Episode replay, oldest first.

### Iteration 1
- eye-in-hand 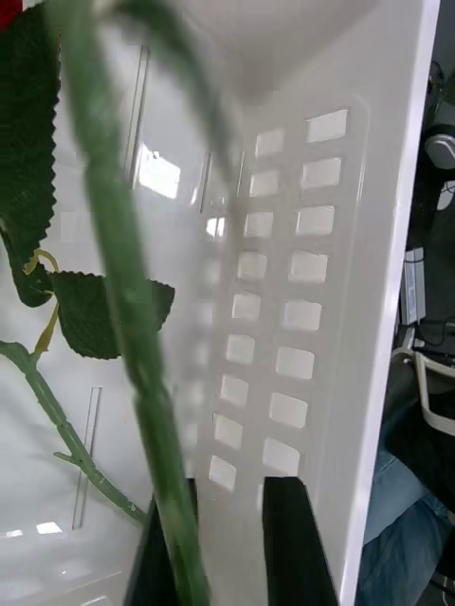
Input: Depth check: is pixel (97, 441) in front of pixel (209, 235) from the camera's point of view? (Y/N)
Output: Y.
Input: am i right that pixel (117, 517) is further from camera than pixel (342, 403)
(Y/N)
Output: Y.

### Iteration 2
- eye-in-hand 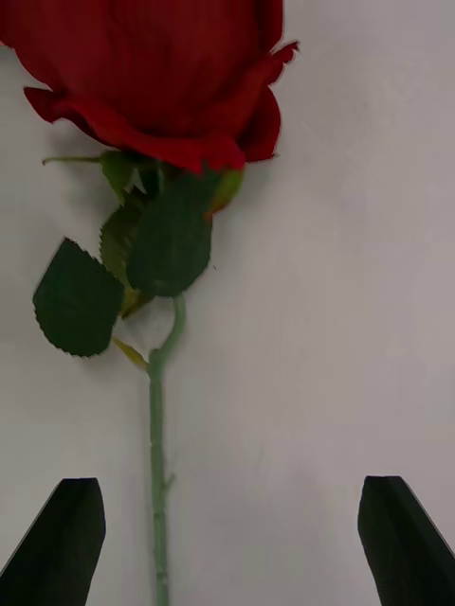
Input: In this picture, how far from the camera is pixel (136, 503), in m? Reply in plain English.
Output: Maybe 0.173 m.
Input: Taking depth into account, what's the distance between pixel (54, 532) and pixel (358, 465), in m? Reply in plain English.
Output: Around 0.128 m.

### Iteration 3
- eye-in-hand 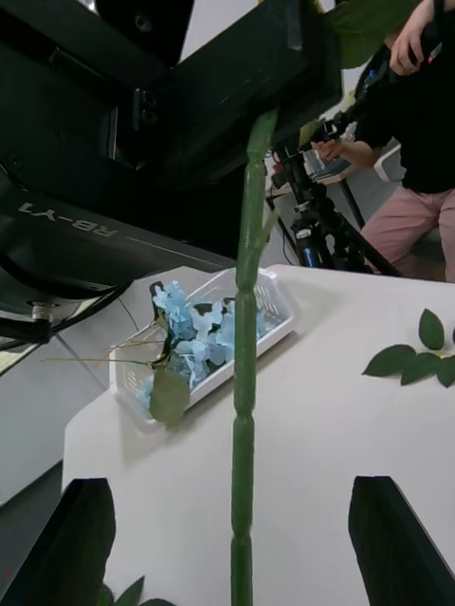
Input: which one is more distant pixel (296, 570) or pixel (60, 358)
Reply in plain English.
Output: Pixel (60, 358) is further.
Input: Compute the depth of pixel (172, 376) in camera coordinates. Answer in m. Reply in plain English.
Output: Somewhere near 0.674 m.
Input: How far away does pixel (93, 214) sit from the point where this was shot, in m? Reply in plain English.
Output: Looks like 0.106 m.
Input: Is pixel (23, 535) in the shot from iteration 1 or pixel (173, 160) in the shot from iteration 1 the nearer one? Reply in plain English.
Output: Pixel (23, 535) in the shot from iteration 1 is nearer the lens.
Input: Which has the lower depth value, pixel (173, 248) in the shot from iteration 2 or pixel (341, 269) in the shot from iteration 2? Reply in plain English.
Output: Pixel (173, 248) in the shot from iteration 2, by the look of it.
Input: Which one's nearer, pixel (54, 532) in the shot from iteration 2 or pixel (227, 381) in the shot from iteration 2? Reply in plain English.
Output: Going with pixel (54, 532) in the shot from iteration 2.
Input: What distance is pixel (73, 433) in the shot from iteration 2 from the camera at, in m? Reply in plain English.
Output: Depth: 0.169 m.
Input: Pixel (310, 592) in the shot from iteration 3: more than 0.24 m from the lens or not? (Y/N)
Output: Y.
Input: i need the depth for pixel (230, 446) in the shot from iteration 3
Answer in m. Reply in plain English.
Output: It's 0.551 m away.
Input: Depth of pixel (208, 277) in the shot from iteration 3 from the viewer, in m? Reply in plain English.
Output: Approximately 2.512 m.
